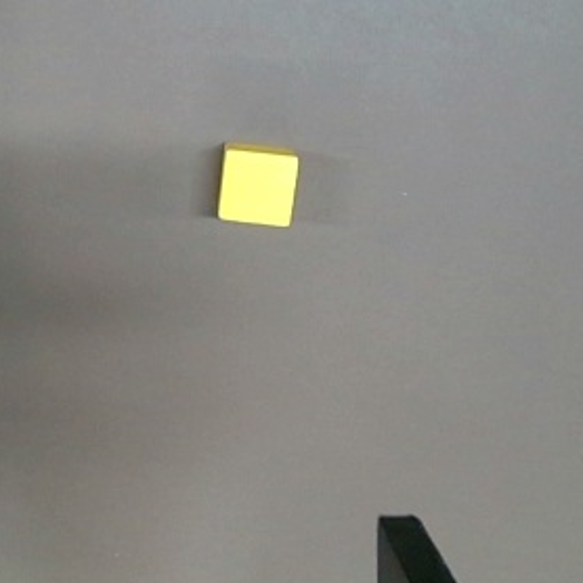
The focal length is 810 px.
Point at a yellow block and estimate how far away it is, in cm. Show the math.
Location: (261, 177)
Edges: (254, 224), (263, 147)
Apparent span = √((263 − 254)² + (224 − 147)²) = 78 px
Actual span ≈ 5.3 cm
Depth = focal length × actual span / apparent span = 810 × 5.3 / 78 = 55.0 cm
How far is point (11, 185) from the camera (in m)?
0.603
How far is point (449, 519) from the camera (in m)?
0.654
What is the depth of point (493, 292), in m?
0.611
